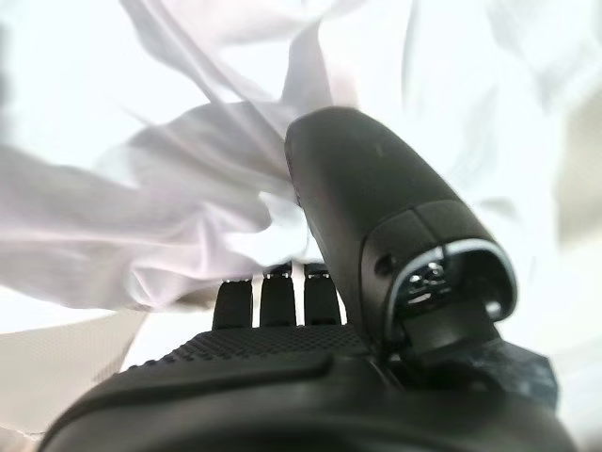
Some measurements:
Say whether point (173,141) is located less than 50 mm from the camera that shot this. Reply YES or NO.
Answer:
NO
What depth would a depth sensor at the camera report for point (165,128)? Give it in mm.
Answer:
About 112 mm
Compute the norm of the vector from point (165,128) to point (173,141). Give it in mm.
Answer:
About 6 mm
